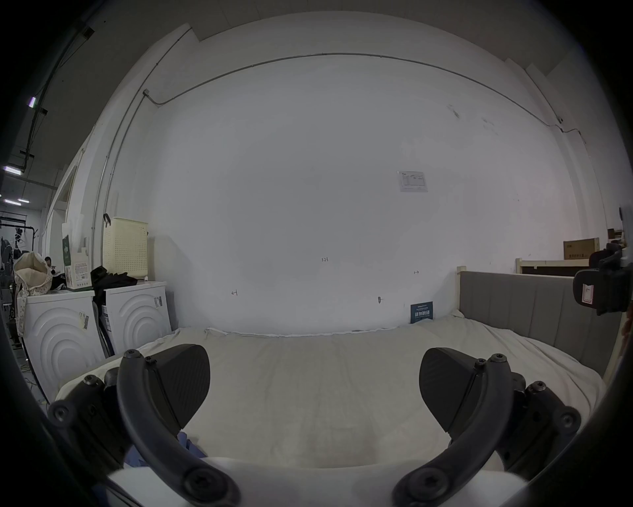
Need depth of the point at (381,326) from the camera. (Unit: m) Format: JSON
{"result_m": 1.142}
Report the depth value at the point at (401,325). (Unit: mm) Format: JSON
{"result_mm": 1114}
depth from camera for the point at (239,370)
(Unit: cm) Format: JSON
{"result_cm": 64.1}
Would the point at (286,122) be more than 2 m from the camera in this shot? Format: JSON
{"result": false}
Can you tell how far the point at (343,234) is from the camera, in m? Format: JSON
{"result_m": 1.187}
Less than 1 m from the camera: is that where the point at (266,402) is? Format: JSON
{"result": true}
